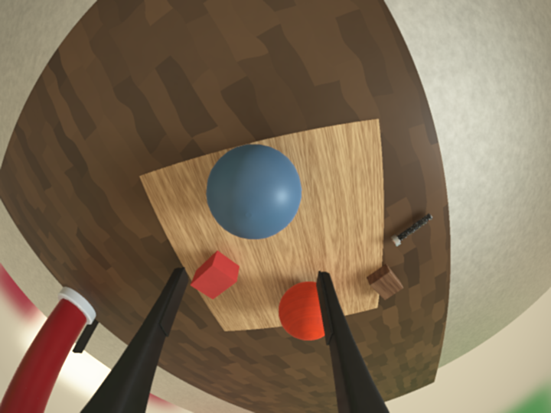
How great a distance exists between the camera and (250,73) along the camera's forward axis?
16.3 cm

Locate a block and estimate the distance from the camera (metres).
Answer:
[215,275], 0.224 metres

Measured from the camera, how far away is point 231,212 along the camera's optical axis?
14.0cm

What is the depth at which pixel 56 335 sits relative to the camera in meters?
0.220

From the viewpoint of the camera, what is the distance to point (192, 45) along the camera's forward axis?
0.150 metres

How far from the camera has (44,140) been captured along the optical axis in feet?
0.580

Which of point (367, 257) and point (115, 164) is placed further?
point (367, 257)

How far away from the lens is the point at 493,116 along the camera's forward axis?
903mm

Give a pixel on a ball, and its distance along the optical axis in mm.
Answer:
(253,191), 136 mm

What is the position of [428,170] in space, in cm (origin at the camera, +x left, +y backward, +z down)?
(-15.3, -19.6, -3.6)

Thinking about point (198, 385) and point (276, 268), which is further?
point (198, 385)

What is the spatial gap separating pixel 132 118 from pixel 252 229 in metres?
0.154

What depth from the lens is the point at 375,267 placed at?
25.1cm

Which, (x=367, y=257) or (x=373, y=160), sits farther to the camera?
(x=367, y=257)

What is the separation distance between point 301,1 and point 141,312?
17.48 inches

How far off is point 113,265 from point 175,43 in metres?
0.282

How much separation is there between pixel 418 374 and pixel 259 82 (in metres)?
0.793

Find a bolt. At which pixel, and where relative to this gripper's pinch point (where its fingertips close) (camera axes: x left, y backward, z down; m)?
(410, 229), offset (-0.156, -0.118, -0.007)

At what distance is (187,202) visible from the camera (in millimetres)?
214

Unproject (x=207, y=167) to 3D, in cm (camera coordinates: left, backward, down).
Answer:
(6.0, -19.8, -3.4)
